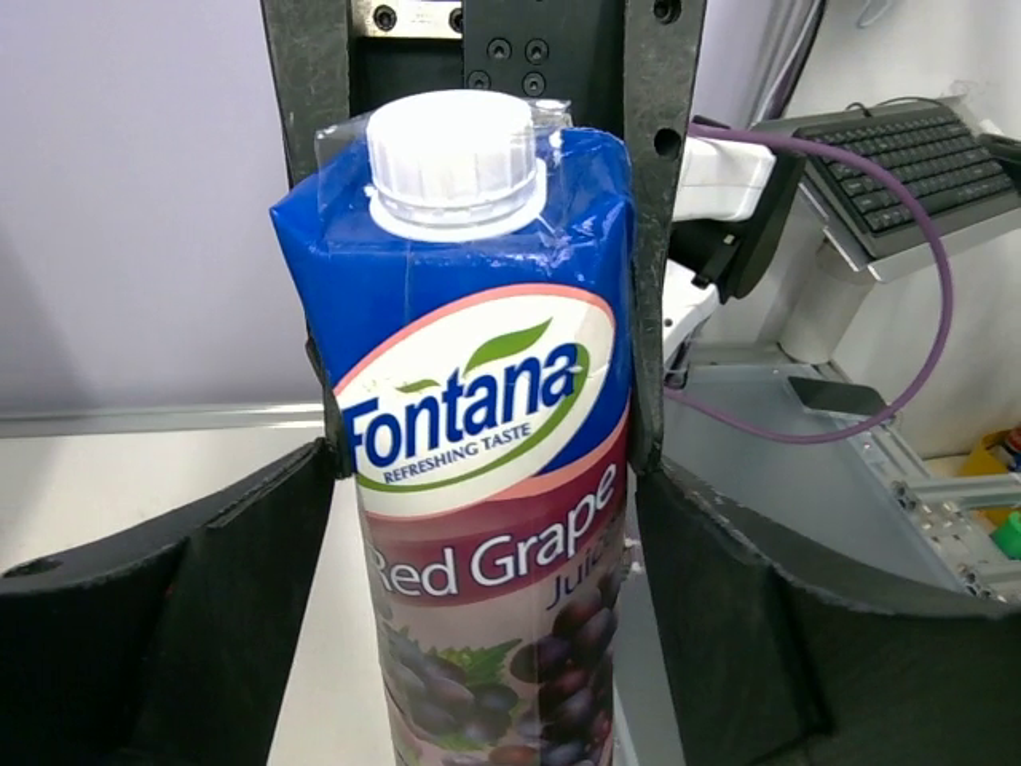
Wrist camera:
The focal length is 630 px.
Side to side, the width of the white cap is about 2.9 centimetres.
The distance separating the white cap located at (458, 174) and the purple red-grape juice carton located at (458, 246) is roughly 1.1 centimetres.
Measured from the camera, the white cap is 10.0 centimetres away.
